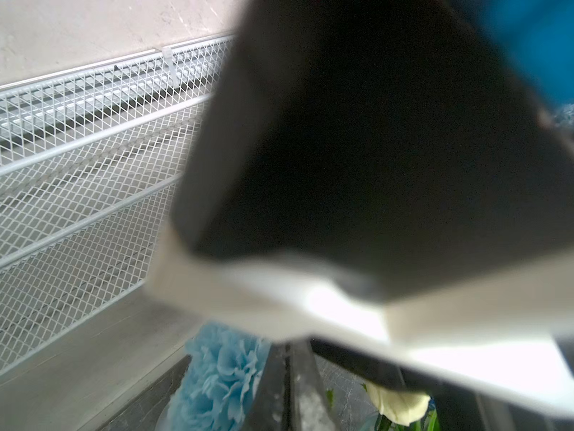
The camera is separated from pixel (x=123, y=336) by 15.1 inches.
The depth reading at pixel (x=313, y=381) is 2.7 inches.
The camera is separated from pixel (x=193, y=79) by 10.6 inches.
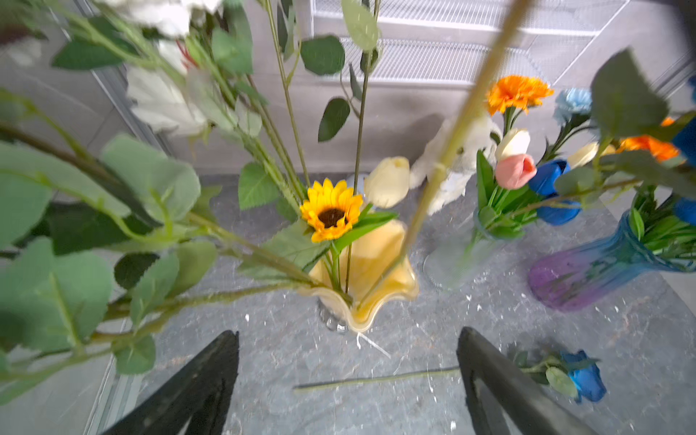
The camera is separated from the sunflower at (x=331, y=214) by 10.5 inches.
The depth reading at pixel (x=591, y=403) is 16.8 inches.
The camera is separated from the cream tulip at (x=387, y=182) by 7.8 inches.
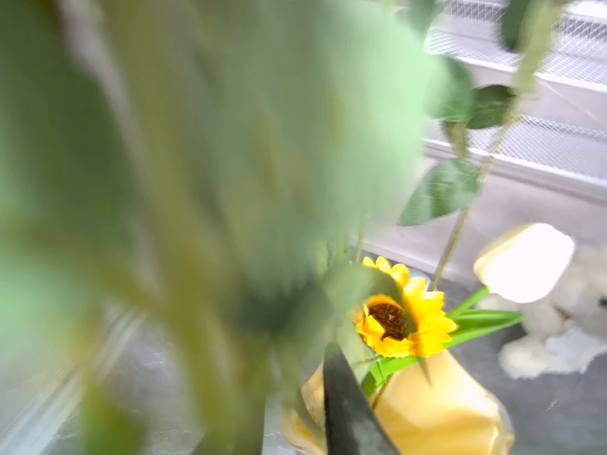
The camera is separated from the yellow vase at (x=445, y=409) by 8.1 inches.
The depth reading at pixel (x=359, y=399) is 2.8 inches.
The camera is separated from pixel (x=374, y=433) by 2.4 inches.
